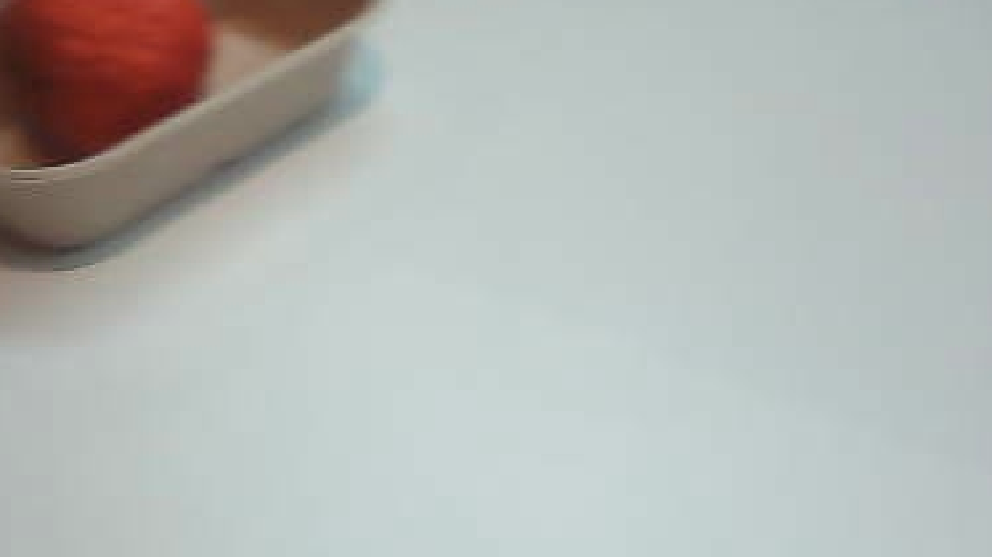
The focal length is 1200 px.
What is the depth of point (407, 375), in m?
0.39
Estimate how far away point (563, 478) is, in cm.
36.8
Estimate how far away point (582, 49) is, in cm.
52.5
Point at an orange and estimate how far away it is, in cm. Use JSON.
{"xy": [104, 46], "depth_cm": 41.2}
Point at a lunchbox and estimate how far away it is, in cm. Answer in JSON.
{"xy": [133, 184], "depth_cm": 40.8}
